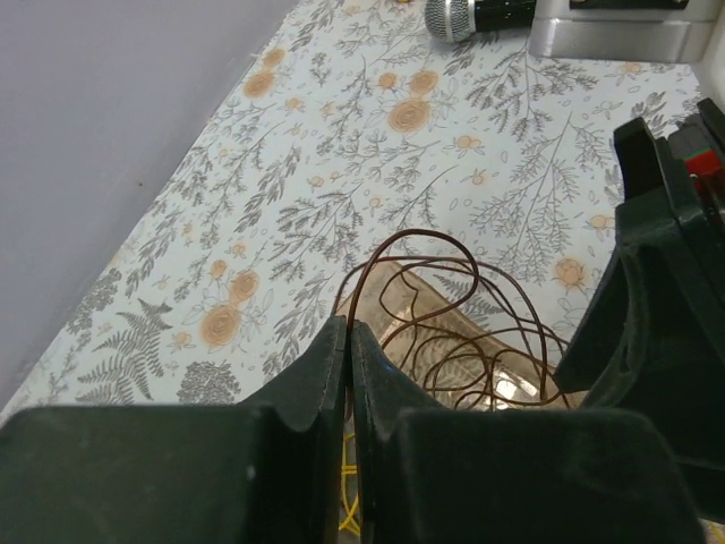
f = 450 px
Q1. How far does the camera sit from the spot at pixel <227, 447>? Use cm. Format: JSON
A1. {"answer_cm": 3.2}

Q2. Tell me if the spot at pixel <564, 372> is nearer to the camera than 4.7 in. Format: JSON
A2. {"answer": false}

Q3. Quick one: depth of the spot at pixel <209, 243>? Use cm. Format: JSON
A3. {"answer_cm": 44.4}

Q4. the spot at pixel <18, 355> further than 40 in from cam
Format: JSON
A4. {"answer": false}

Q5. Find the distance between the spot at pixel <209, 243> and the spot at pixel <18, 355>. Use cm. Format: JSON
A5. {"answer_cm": 23.7}

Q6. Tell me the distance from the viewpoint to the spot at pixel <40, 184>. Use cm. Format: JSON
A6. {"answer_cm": 41.7}

